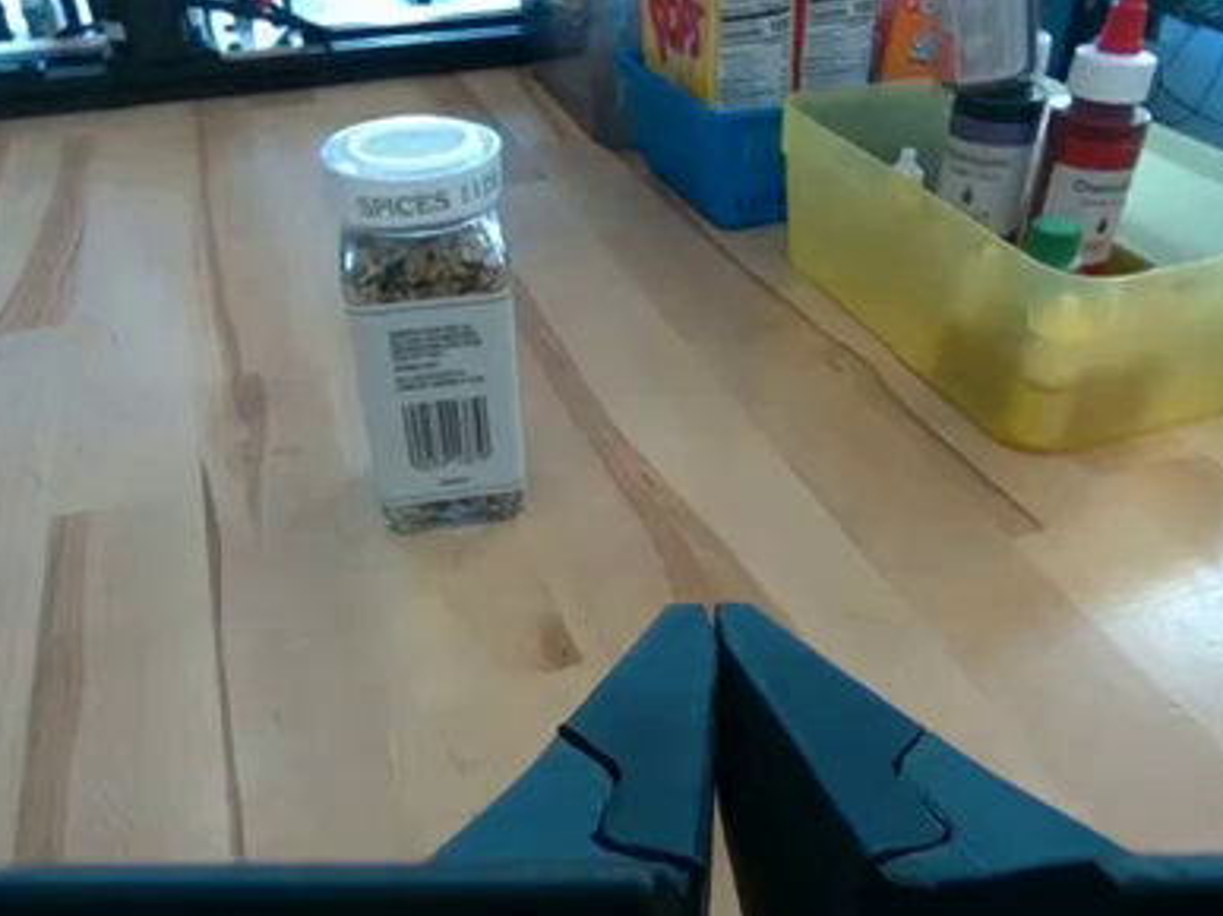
- The shallow yellow plastic tray @ (1076, 361) is the destination. Which way should the spice jar @ (418, 178) be pushed: left or right?
= right
- To drag the shallow yellow plastic tray @ (1076, 361) across to the spice jar @ (418, 178), does it go up or down in the image?
= up
- Would a finger opening of 0.021 m be too small for the spice jar @ (418, 178)? True or false?
= True.
